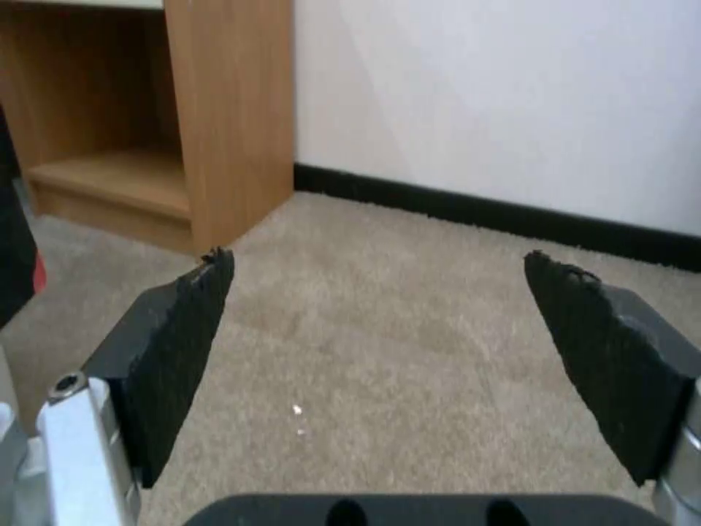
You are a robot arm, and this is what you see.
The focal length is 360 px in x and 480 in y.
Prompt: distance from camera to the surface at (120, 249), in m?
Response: I'd estimate 0.583 meters.

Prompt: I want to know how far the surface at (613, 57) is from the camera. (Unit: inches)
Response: Approximately 21.9 inches.

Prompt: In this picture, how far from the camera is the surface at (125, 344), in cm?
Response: Looks like 7.4 centimeters.

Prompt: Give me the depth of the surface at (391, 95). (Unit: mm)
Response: I'd estimate 698 millimeters.

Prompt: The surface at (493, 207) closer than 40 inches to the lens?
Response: yes

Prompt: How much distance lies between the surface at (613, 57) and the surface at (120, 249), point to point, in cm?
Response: Straight line: 82.7 centimeters.

